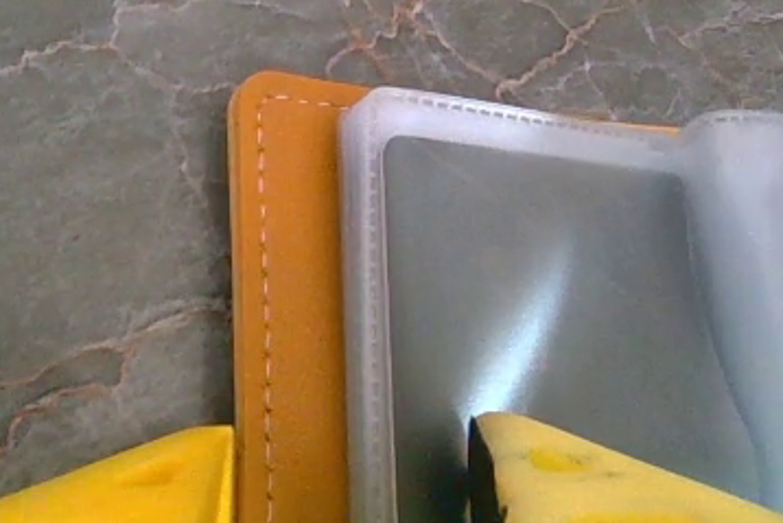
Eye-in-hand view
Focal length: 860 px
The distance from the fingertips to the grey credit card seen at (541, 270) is 1.5 inches.
